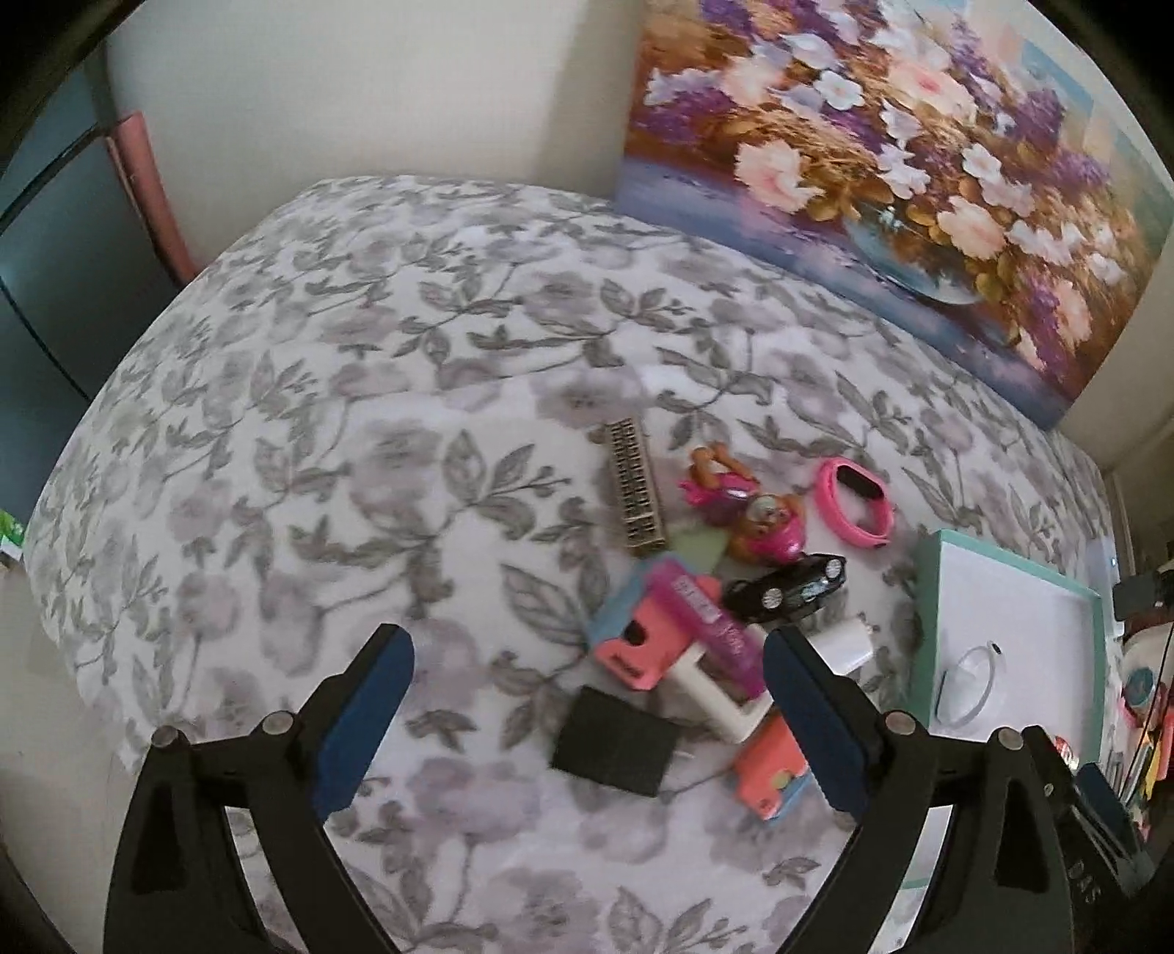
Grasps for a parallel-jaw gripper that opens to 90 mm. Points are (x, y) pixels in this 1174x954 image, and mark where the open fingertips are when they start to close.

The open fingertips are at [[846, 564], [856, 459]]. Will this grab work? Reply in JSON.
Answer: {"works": true}

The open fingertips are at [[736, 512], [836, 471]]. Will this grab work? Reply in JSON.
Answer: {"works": false, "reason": "finger_hits_object"}

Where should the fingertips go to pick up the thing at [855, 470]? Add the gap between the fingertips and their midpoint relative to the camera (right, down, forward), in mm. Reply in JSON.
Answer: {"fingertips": [[806, 473], [894, 532]], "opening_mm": 78, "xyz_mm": [177, -1, 261]}

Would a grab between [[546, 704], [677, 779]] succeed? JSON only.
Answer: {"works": true}

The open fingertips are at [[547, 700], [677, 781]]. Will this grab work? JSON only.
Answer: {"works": true}

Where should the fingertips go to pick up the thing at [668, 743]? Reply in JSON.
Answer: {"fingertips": [[588, 798], [638, 684]]}

